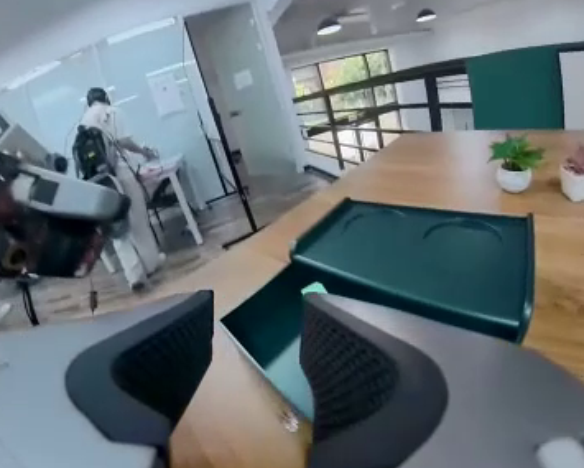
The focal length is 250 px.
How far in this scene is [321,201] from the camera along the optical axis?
0.569 m

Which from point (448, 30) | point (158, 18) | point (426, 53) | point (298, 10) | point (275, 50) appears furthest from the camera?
point (426, 53)

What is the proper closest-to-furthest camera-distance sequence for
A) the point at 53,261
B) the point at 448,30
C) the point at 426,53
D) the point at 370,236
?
the point at 53,261 → the point at 370,236 → the point at 448,30 → the point at 426,53

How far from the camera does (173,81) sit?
2.328 meters

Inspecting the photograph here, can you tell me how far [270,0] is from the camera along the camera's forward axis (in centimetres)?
210.6

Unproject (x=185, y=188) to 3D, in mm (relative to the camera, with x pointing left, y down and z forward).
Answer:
(1292, -515, 2799)

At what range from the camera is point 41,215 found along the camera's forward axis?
0.156 m

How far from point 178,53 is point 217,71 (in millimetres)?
846

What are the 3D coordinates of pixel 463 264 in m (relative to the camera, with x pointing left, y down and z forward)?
(-0.160, 0.034, 0.219)

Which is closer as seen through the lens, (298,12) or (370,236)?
(370,236)

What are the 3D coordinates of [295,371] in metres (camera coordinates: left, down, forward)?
(-0.006, 0.146, 0.259)

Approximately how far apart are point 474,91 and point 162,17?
10.223 ft

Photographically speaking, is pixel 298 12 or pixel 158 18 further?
pixel 298 12

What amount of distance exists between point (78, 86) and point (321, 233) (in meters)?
3.434

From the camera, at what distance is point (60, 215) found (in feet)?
0.490

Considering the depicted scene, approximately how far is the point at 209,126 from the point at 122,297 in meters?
2.077

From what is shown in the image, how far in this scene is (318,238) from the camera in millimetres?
325

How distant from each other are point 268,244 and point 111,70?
3.157 m

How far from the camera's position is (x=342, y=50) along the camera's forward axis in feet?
14.745

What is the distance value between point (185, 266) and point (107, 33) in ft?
9.120

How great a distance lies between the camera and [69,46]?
5.484ft

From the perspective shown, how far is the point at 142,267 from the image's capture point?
190.9cm

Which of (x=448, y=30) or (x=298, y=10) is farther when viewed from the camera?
(x=448, y=30)
